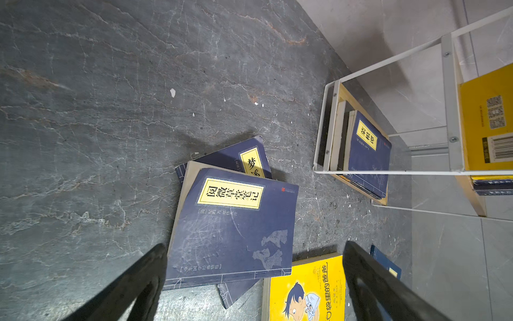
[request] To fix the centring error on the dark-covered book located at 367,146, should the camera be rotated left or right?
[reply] right
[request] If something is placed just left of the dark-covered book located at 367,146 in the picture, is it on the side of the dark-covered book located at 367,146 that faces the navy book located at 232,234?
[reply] yes
